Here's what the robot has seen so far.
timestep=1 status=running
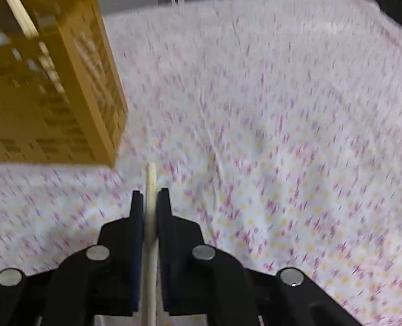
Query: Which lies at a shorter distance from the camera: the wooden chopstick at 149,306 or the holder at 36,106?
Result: The wooden chopstick.
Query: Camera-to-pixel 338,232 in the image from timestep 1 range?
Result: 18.8 cm.
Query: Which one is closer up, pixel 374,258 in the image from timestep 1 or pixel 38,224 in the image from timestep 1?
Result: Pixel 374,258 in the image from timestep 1.
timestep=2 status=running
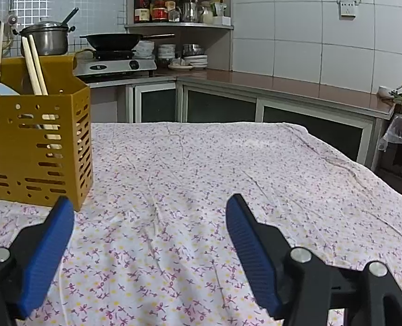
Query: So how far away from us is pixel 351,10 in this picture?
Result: 127.0 cm.
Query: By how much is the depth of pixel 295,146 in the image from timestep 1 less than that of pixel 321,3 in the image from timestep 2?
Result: 114.1 cm.
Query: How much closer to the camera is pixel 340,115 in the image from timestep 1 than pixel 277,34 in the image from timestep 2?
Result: 138.0 cm.
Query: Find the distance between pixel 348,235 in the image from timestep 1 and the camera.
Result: 18.6 cm.
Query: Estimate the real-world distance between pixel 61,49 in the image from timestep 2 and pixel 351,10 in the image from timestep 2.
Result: 156.1 cm.
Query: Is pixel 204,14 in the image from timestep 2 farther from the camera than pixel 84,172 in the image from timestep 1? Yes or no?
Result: Yes.
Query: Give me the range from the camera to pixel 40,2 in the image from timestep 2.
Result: 129.2 cm.
